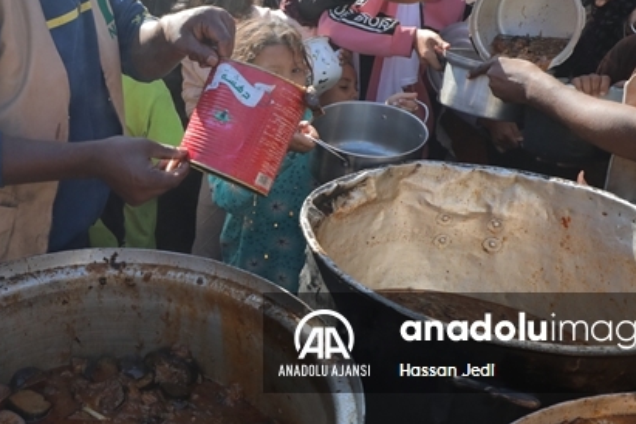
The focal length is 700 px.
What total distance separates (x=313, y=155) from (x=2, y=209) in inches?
61.0

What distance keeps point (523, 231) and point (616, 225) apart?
1.05 ft

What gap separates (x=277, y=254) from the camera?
3.06m

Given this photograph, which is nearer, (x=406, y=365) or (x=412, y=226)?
(x=406, y=365)

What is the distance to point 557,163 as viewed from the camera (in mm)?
2950

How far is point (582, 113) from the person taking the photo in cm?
236

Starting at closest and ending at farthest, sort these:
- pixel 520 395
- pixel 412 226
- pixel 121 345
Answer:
1. pixel 520 395
2. pixel 121 345
3. pixel 412 226

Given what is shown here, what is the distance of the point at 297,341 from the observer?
70.6 inches

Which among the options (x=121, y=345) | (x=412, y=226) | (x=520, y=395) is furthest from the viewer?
(x=412, y=226)

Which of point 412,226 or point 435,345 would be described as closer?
point 435,345

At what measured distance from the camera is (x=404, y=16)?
413cm

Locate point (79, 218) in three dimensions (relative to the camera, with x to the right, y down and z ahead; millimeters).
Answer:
(-761, 23, 2147)

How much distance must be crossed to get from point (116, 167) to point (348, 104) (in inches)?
76.3

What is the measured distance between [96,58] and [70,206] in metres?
0.48

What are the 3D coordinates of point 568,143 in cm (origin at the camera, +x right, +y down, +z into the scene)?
(87, -26, 286)

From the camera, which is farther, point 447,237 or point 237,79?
point 447,237

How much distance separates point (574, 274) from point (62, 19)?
1.79 metres

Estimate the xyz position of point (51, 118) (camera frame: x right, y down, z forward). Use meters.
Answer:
(-0.73, -0.26, 1.83)

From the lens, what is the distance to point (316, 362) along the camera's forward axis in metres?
1.75

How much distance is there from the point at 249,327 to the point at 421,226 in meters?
0.93

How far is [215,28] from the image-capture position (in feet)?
7.59

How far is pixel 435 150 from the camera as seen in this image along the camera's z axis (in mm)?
4299

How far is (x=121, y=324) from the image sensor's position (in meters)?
2.01
